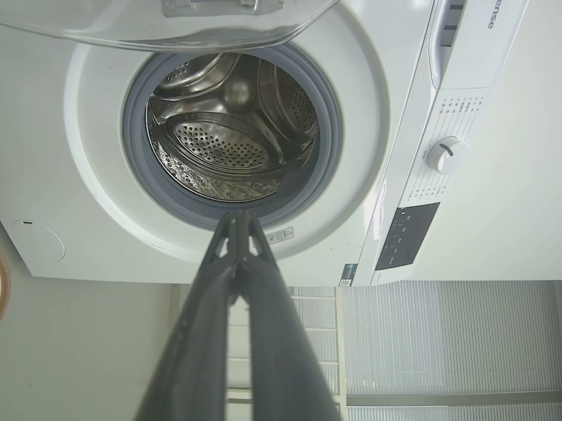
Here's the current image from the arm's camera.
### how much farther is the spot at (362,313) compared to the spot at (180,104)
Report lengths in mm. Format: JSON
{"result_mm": 1462}

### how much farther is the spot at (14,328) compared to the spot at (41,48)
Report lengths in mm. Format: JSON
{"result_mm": 229}

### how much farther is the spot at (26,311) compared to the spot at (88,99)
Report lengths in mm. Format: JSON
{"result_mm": 205}

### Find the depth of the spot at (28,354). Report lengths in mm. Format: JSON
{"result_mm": 600}

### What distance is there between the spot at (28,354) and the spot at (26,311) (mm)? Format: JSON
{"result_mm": 105}

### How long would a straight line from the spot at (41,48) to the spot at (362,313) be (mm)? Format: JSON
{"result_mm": 2313}

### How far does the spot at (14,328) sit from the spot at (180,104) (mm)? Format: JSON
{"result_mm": 670}

